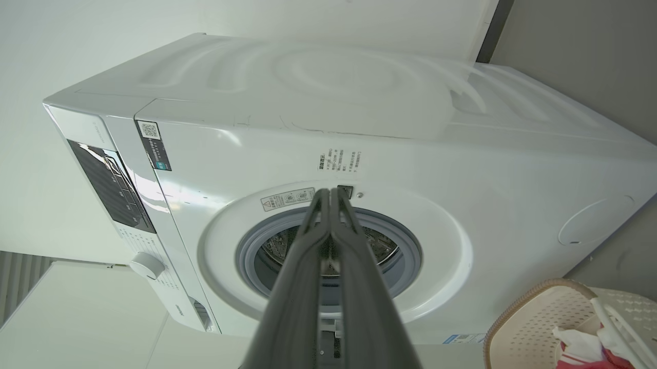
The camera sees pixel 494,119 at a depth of 358 mm.
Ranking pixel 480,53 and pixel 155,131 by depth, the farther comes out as pixel 480,53.
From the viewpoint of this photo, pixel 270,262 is 573 mm away.
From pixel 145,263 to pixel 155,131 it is 282 mm.
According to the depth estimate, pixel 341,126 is 293 mm from the camera.
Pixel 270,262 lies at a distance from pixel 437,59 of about 690 mm.
